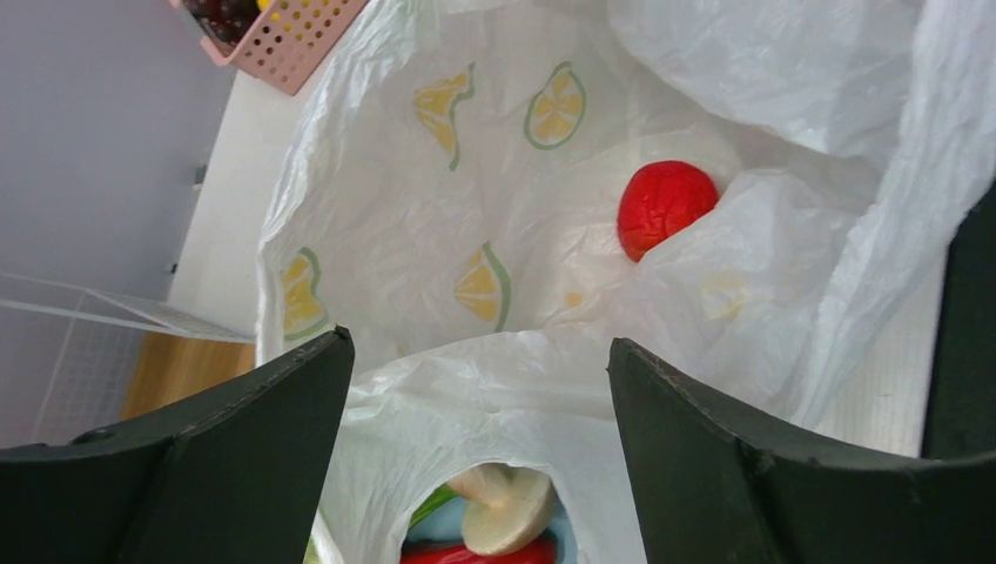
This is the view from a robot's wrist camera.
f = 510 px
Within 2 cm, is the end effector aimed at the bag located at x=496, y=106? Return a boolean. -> false
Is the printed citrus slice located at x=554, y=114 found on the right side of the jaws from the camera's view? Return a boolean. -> true
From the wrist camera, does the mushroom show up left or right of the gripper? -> right
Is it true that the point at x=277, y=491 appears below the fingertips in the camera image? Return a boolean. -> true
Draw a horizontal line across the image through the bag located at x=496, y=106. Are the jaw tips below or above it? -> below
